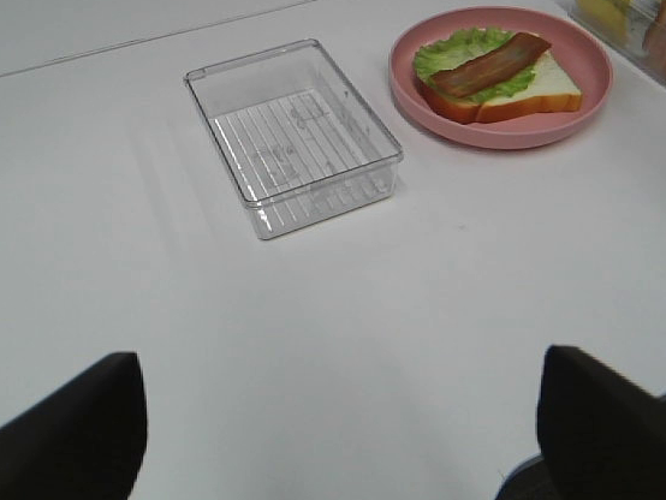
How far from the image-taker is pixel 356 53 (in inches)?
25.36

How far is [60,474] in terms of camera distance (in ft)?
0.29

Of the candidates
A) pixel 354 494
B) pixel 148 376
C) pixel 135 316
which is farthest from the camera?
pixel 135 316

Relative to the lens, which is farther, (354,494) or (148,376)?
(148,376)

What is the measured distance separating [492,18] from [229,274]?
1.327 ft

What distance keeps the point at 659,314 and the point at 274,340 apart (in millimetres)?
270

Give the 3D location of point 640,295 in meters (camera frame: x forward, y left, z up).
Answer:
(0.429, -0.221, -0.032)

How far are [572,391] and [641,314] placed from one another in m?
0.36

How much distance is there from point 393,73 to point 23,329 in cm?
38.4

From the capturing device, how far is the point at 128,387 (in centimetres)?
11.1

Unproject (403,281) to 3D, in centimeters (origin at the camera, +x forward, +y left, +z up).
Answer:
(44.5, -5.3, -2.4)

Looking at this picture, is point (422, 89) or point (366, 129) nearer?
point (366, 129)

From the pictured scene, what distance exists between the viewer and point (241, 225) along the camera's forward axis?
490 mm

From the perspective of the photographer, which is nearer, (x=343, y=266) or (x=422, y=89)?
(x=343, y=266)

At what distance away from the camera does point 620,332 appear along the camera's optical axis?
410 millimetres

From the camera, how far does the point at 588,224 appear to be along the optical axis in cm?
47.3

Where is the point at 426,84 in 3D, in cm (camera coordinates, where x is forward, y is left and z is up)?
(55.7, -8.8, 15.6)

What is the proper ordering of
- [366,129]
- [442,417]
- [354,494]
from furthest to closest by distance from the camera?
[366,129] > [442,417] > [354,494]

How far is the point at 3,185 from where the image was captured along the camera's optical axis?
0.53 m

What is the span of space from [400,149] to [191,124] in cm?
22.6

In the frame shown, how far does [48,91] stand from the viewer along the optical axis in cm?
62.0

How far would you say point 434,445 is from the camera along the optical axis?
365 mm

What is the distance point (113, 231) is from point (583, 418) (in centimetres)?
45.0
